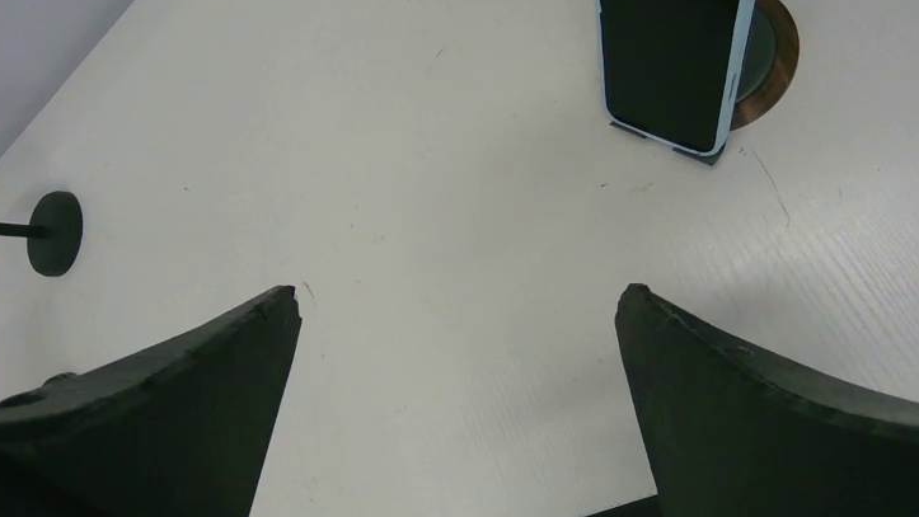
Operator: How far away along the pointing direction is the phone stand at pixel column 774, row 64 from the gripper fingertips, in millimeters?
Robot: 186
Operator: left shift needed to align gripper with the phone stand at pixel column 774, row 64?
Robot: no
